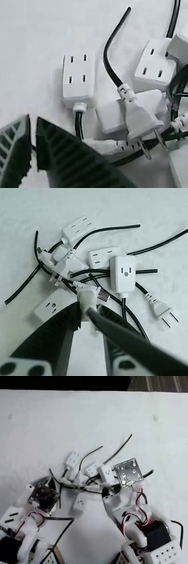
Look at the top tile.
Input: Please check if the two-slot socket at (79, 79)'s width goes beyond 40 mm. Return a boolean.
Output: False
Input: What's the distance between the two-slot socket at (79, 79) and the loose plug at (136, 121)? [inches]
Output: 2.6
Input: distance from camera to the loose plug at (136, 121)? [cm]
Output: 22.6
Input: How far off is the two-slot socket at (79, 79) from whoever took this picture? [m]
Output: 0.276
